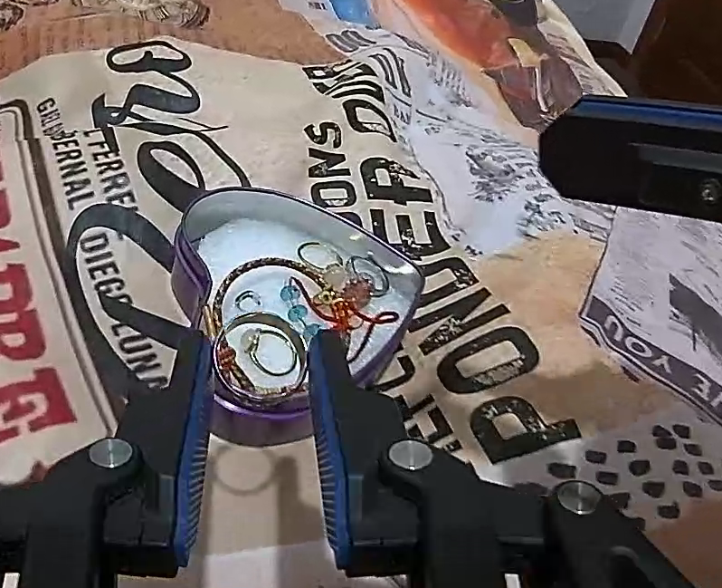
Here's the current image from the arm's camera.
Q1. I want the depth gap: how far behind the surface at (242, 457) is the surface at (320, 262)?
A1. Depth difference is 4.3 centimeters.

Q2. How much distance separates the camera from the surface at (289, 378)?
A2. Estimated at 19.5 centimeters.

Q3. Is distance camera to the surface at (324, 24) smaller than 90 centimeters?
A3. yep

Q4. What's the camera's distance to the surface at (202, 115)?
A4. Somewhere near 30.7 centimeters.

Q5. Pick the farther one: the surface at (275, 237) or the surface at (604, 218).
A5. The surface at (604, 218), I'd say.

